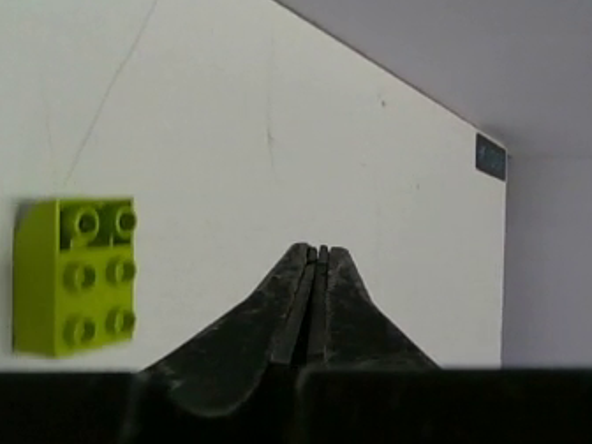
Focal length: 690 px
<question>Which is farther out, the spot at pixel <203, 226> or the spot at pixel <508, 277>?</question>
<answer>the spot at pixel <508, 277></answer>
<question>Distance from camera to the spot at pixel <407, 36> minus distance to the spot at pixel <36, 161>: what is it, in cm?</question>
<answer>15.4 centimeters</answer>
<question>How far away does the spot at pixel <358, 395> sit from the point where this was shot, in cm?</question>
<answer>3.4 centimeters</answer>
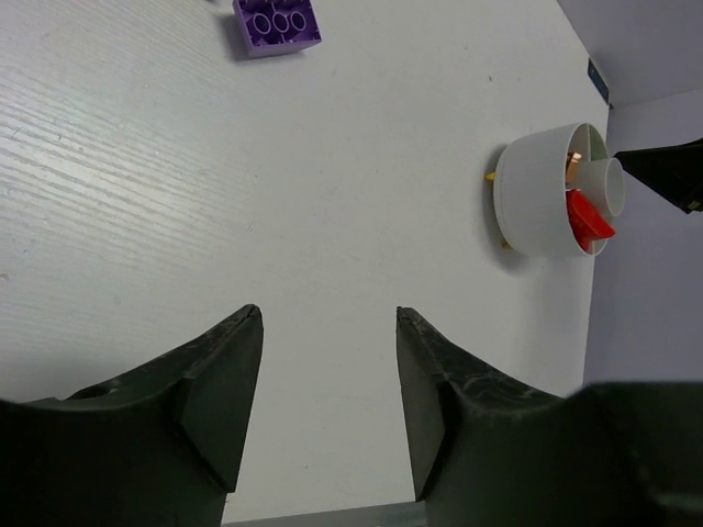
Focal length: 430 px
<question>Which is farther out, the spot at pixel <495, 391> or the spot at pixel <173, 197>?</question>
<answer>the spot at pixel <173, 197></answer>
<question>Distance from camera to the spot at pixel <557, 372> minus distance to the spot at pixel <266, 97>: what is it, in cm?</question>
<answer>32.7 centimeters</answer>
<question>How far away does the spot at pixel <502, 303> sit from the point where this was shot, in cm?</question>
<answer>53.1 centimeters</answer>
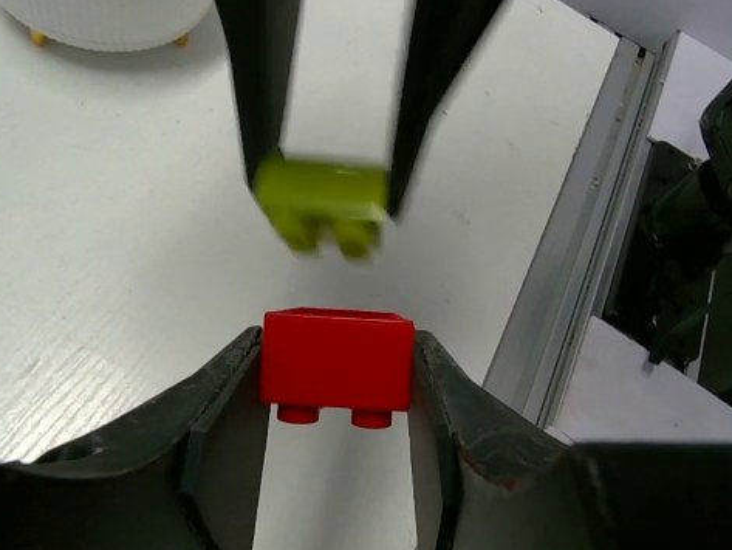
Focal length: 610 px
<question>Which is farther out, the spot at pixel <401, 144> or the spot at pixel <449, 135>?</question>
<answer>the spot at pixel <449, 135></answer>
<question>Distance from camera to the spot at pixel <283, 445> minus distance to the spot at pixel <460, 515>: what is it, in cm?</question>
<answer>24.2 centimeters</answer>
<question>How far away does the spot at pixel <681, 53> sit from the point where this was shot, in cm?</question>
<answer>60.6 centimeters</answer>
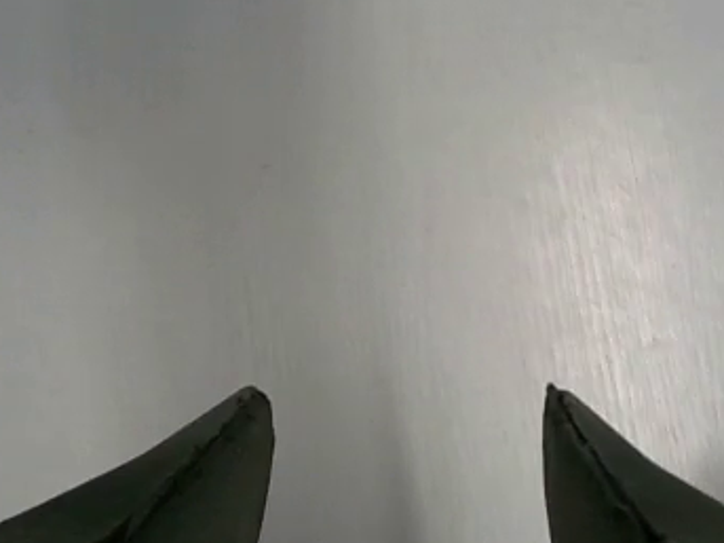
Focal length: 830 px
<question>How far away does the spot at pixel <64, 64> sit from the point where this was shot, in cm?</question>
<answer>36.7 centimeters</answer>
